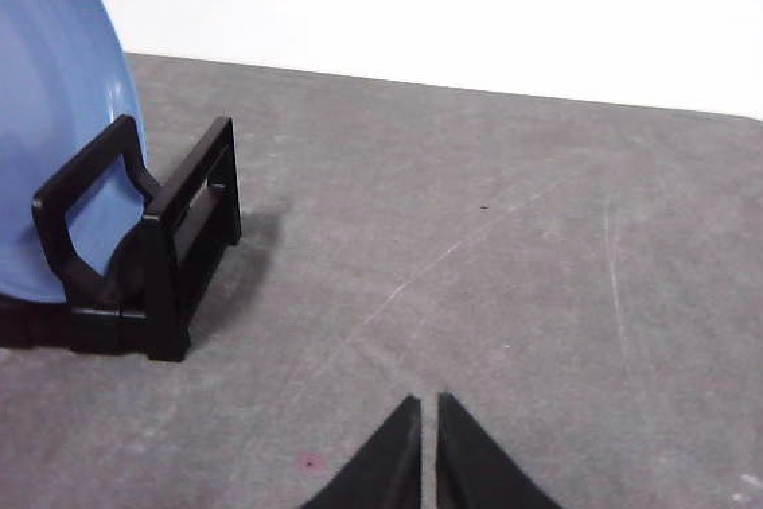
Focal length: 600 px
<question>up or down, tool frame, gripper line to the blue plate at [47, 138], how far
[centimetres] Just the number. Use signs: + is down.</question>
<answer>-2.0</answer>
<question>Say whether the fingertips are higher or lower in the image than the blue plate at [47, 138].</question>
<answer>lower</answer>
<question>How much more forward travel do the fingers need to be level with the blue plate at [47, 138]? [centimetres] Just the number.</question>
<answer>22.4</answer>
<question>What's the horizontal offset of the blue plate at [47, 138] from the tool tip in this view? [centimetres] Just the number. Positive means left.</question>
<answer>20.2</answer>
